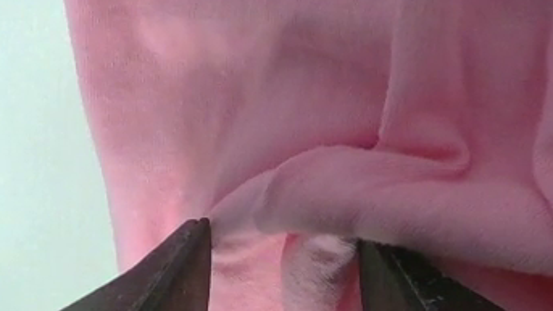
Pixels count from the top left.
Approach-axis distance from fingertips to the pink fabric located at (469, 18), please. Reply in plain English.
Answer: I'd say 1.7 cm.
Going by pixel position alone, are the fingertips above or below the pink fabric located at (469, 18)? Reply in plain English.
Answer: In the frame, the fingertips are below the pink fabric located at (469, 18).
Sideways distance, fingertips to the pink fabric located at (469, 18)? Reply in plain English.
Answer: 3.7 cm to the right or so.
